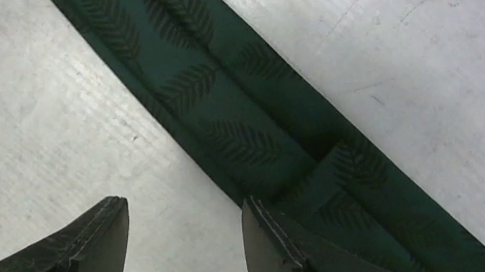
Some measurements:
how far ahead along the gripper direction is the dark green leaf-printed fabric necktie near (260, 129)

4.0 cm

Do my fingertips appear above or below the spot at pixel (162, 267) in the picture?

Above

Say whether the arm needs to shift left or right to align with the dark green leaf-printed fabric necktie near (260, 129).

Right

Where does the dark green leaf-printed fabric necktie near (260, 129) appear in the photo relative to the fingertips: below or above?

Above

